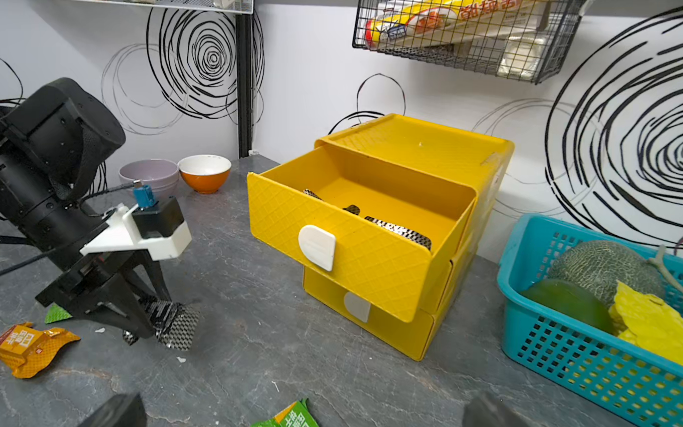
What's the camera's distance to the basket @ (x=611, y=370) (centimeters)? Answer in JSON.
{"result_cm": 38.7}
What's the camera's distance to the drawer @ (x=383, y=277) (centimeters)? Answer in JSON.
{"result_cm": 27.1}
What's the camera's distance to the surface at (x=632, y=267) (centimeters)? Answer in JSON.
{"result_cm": 46.4}
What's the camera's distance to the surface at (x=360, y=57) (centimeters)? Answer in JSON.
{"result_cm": 75.0}
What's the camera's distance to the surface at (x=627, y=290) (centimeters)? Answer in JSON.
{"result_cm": 42.1}
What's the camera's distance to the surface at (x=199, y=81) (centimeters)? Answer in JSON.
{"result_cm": 84.5}
